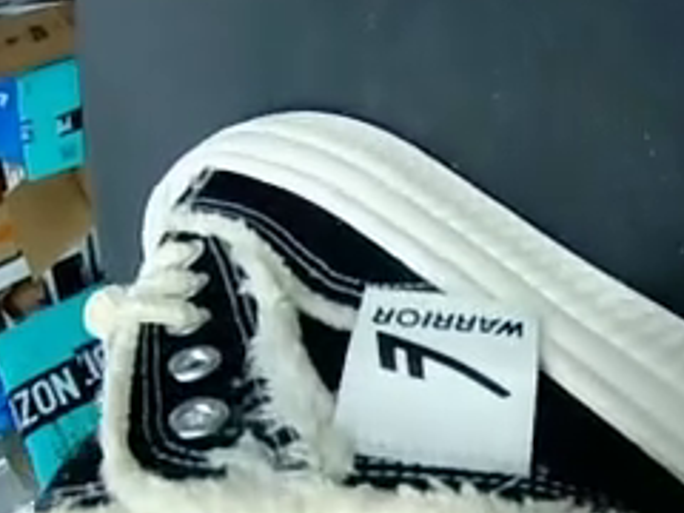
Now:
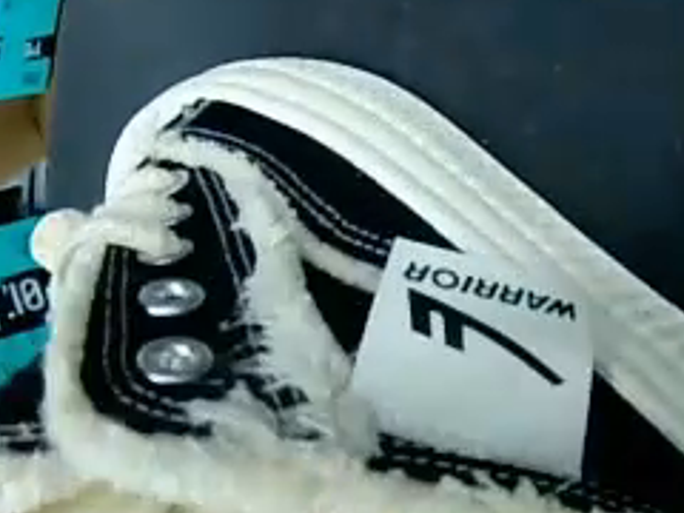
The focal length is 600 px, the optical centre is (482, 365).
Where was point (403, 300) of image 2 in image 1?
[372, 342]
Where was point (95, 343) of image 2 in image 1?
[137, 413]
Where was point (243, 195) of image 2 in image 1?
[246, 260]
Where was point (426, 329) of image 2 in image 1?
[392, 364]
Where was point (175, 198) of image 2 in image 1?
[193, 268]
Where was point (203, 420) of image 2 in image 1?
[220, 464]
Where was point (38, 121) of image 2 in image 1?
[83, 190]
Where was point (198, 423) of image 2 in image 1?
[216, 467]
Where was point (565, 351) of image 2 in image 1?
[512, 367]
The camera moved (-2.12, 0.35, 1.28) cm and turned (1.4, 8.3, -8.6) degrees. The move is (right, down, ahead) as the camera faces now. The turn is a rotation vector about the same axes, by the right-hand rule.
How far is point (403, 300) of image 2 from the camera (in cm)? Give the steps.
Match in image 1: (372, 342)
Lens distortion: small
Without the rotation = (372, 342) rotated by (-1.4, -8.3, 8.6) degrees = (283, 333)
Parallax in x = 283 - 403 = -120 px
Pixels from centre = 283 - 482 = -199 px
Depth = (focal length * move right - pixels from centre * move ahead) / parallax = (600 * (-2.12) - (-199) * 1.28) / (-120) = (-1272 - (-254.72)) / (-120) = -1017.28 / (-120) = 8.5 cm
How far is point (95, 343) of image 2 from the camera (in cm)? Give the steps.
Match in image 1: (137, 413)
Lens distortion: too large to triangulate
Depth: about 7.4 cm
